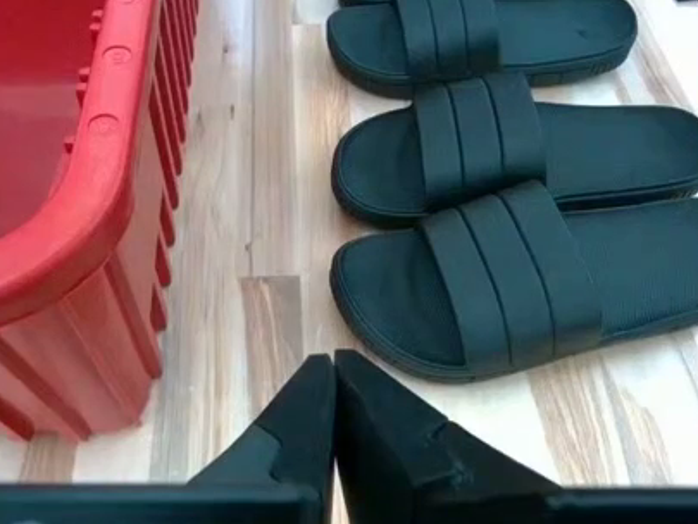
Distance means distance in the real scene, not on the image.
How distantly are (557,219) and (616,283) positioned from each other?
0.06m

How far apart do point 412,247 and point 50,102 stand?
1.036 feet

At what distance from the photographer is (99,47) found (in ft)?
0.59

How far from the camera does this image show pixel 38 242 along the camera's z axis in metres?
0.14

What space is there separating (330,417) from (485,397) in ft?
0.91

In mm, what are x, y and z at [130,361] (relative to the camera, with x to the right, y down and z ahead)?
(-106, 48, 257)

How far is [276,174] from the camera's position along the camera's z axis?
41.4cm

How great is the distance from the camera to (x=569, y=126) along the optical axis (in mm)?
414

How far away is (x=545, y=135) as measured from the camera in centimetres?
40.8

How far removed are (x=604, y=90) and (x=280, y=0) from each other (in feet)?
0.96

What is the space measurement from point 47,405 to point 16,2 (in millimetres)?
431

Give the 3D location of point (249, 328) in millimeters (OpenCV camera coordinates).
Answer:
(-64, 42, 349)

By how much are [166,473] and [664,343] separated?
0.31 metres

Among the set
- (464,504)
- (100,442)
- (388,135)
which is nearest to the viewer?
(464,504)

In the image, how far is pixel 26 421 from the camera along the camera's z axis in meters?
0.27

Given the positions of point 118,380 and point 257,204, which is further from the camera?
point 257,204

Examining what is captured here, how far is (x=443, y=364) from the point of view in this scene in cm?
31.9

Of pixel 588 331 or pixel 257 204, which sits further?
pixel 257 204

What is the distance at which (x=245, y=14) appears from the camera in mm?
509

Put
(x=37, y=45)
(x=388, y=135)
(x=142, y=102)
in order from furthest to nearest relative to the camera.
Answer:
(x=37, y=45)
(x=388, y=135)
(x=142, y=102)

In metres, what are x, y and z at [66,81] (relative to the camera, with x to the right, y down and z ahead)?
(-0.235, -0.150, 0.443)

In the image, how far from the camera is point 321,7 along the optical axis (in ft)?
1.70

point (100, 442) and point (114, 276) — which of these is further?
point (100, 442)
